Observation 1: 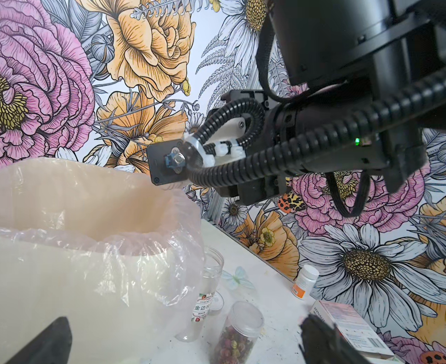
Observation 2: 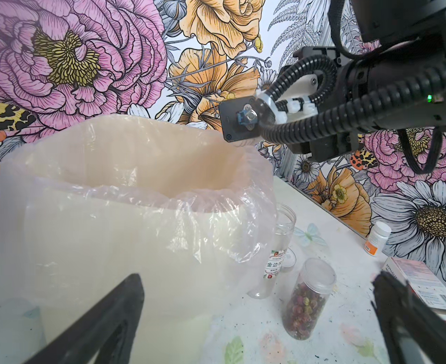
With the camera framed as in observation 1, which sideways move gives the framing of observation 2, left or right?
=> left
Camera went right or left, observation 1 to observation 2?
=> left
